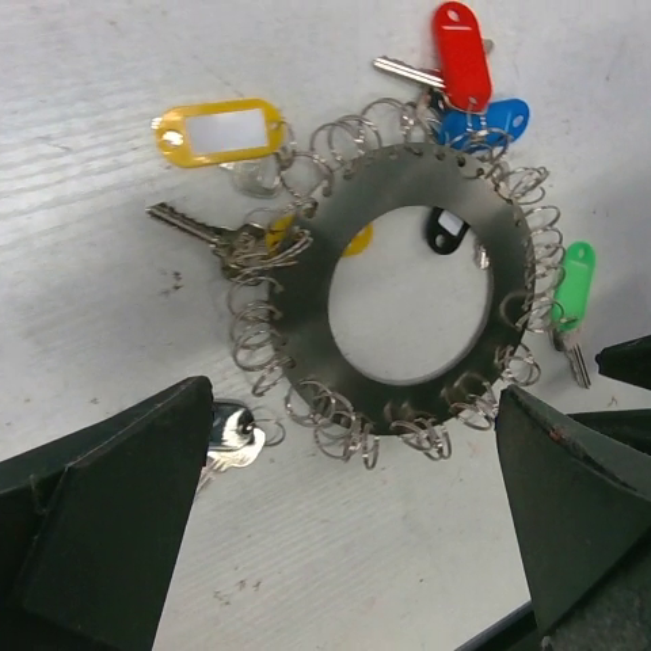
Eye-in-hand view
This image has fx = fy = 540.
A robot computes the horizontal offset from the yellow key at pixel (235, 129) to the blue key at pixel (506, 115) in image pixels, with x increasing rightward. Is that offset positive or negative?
Positive
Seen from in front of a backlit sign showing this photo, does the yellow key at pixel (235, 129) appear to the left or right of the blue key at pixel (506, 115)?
Left
